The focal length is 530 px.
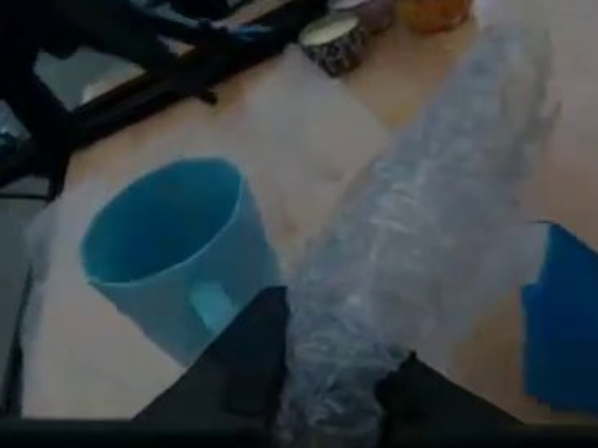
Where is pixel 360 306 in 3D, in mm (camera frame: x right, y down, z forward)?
(9, 12, 83)

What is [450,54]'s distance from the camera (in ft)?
1.53

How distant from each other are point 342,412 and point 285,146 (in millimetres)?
393

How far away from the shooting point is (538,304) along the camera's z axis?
20.7 cm

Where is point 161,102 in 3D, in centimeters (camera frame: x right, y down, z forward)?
(-16.0, -14.1, 60.2)

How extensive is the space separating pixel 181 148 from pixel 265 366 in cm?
46.7

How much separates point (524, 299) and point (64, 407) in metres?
0.26

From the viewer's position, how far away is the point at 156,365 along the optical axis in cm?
31.6

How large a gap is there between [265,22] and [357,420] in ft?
1.94

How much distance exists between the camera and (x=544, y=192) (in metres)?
0.32

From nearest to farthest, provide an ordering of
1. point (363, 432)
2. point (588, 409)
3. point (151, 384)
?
point (363, 432) < point (588, 409) < point (151, 384)

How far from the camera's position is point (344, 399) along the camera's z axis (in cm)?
7.1

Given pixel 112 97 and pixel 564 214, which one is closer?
pixel 564 214

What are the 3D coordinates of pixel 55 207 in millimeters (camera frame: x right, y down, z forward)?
(-244, -16, 508)

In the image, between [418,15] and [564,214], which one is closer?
[564,214]

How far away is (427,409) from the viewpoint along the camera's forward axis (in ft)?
0.21

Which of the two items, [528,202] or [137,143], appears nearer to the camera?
[528,202]

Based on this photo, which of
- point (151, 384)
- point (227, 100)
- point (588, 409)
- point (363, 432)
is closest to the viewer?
point (363, 432)

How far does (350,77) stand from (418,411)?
1.506 ft

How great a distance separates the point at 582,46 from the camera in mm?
418

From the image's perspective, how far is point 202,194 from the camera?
0.939 ft

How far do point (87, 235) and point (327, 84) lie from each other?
30.9cm

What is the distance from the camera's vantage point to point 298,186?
40.6 cm
